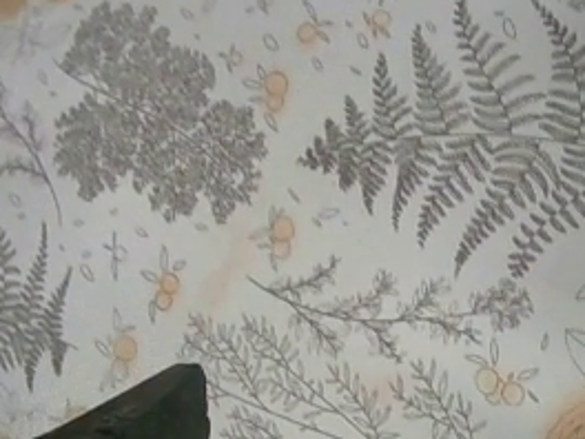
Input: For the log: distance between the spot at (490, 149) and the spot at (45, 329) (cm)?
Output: 22.8 centimetres
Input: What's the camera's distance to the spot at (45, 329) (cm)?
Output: 42.3 centimetres
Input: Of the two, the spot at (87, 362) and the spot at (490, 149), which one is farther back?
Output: the spot at (87, 362)
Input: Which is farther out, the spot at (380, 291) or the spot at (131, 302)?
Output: the spot at (131, 302)
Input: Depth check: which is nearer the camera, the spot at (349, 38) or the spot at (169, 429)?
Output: the spot at (169, 429)
